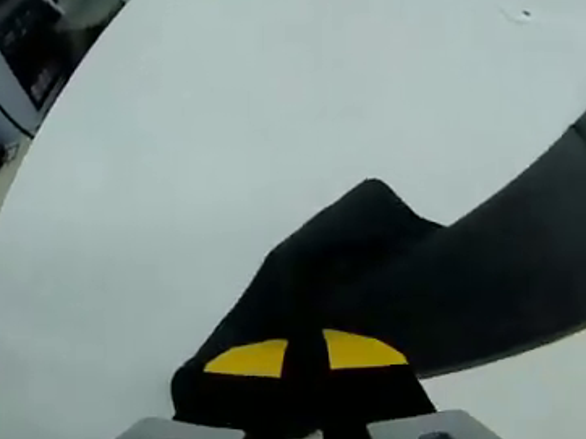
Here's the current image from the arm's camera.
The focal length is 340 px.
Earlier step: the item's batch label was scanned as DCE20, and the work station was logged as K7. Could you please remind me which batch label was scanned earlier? DCE20
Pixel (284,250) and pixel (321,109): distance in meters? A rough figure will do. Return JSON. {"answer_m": 0.10}
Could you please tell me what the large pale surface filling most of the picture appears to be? A white tabletop
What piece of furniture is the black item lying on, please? Table
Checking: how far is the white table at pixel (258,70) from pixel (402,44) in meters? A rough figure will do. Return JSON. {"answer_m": 0.11}
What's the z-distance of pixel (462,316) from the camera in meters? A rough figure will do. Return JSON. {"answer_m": 0.12}
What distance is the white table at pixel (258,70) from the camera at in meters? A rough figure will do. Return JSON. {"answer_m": 0.23}
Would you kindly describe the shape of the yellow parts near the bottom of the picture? Roughly half-domes with flat bottoms
